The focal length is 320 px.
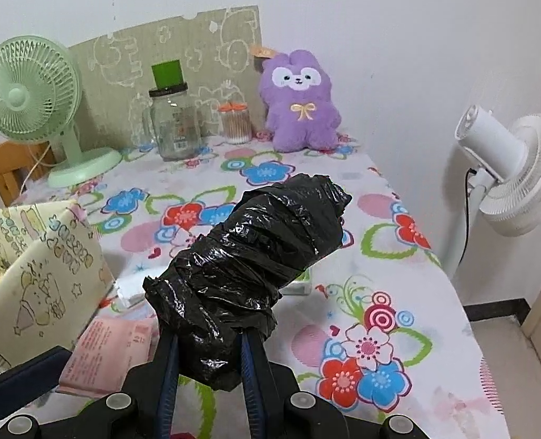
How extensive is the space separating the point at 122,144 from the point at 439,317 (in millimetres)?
722

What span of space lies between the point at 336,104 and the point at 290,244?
0.617 m

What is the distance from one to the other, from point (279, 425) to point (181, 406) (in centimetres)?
14.8

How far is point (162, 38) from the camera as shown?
583 millimetres

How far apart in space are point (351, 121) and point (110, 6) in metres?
0.586

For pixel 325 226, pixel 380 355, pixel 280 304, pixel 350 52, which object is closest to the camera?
pixel 325 226

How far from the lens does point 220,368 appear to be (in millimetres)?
104

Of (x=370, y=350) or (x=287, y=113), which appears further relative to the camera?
(x=287, y=113)

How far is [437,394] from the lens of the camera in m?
0.179

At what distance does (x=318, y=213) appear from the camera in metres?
0.138

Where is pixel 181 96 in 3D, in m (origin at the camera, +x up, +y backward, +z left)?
(0.222, -0.533, 0.149)

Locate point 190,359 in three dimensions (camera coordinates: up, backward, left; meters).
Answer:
(-0.050, -0.106, 0.028)

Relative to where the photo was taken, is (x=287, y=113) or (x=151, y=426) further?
(x=287, y=113)

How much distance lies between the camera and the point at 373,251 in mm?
317

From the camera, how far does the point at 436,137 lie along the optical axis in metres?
0.703

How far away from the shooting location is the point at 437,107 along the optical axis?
0.666 meters

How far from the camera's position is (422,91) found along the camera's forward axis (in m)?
0.649

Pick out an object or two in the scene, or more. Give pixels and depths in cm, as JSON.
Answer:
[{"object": "floral tablecloth", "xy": [380, 318], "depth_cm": 24.2}]
